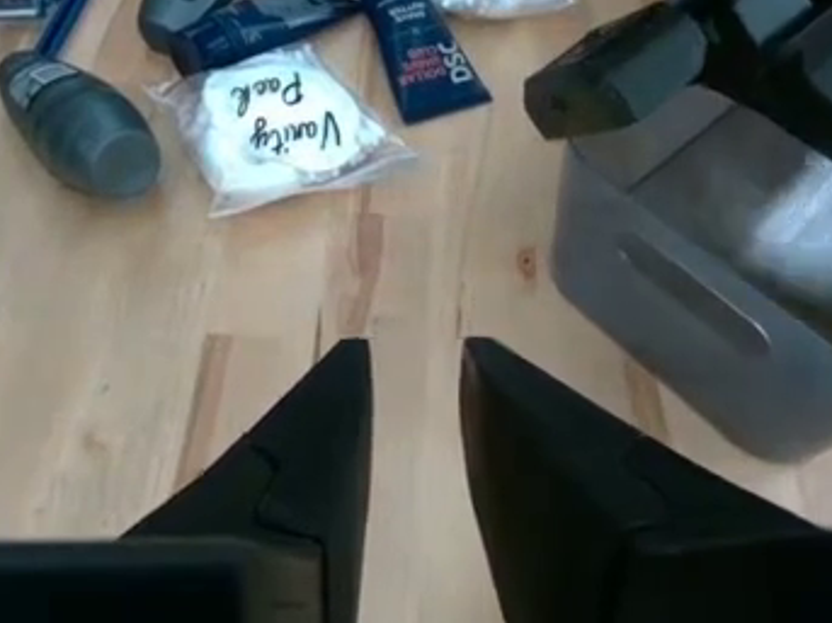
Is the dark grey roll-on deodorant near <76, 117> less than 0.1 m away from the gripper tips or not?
No
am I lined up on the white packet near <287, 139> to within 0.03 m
No
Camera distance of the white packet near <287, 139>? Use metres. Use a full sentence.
The estimated depth of the white packet near <287, 139> from the camera is 0.341 m.
